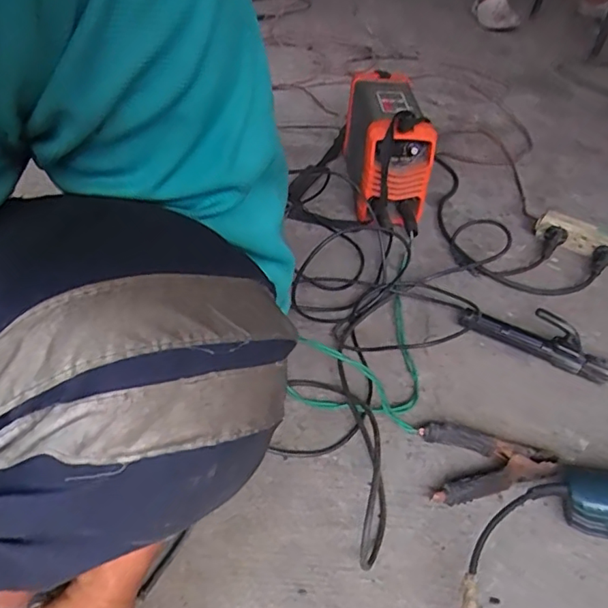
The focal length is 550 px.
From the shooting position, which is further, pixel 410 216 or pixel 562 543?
pixel 410 216

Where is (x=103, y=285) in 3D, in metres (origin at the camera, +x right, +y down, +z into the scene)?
(-0.062, -0.006, 0.169)

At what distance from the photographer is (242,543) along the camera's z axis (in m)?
0.516

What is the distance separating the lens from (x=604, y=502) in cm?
51.1

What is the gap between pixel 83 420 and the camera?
0.169 meters

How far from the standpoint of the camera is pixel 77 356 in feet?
0.534

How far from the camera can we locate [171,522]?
0.204 m

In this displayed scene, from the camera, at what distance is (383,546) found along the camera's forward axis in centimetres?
52.2

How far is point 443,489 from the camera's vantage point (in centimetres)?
54.3

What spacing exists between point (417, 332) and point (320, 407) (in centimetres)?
19.6

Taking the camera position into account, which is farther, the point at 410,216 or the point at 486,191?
the point at 486,191

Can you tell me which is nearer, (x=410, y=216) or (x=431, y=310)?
(x=431, y=310)

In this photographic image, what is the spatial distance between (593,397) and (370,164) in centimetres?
43.4

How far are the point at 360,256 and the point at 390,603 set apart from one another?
1.580 ft

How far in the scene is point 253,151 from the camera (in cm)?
24.5

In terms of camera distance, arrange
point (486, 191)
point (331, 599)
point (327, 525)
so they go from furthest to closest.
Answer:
1. point (486, 191)
2. point (327, 525)
3. point (331, 599)

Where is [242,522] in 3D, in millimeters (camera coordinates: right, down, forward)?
(-59, 212, 531)

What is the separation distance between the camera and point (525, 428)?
63.6 centimetres

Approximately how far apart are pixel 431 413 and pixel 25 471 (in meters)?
0.516

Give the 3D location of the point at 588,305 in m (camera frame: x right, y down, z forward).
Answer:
(0.405, 0.001, 0.777)

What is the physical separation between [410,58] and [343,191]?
1.085 meters

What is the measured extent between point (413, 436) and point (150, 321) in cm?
48.5

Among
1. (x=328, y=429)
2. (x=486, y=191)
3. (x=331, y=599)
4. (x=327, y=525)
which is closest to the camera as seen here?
(x=331, y=599)
